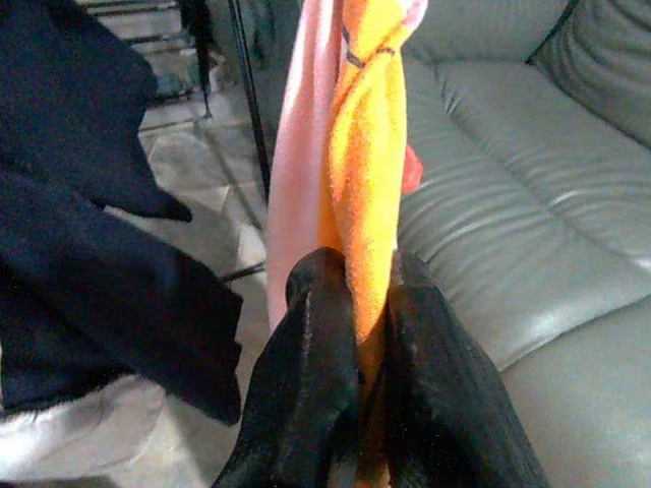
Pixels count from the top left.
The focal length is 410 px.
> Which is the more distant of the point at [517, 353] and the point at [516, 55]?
The point at [516, 55]
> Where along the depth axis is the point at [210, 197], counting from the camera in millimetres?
Approx. 1147 mm
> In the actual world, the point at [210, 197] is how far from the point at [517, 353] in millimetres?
Approx. 913 mm
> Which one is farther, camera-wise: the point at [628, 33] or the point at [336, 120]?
The point at [628, 33]
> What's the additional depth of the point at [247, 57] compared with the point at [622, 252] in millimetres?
Approx. 234 mm
